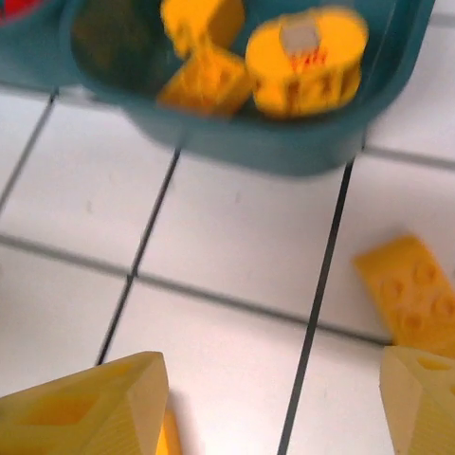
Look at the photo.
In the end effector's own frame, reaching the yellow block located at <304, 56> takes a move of 1.9 cm right, 6.7 cm up and 14.3 cm forward.
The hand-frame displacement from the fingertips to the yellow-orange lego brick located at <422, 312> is 6.7 cm right, 3.1 cm down and 6.1 cm forward.
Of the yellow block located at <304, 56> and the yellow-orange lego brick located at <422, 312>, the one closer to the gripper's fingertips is the yellow-orange lego brick.
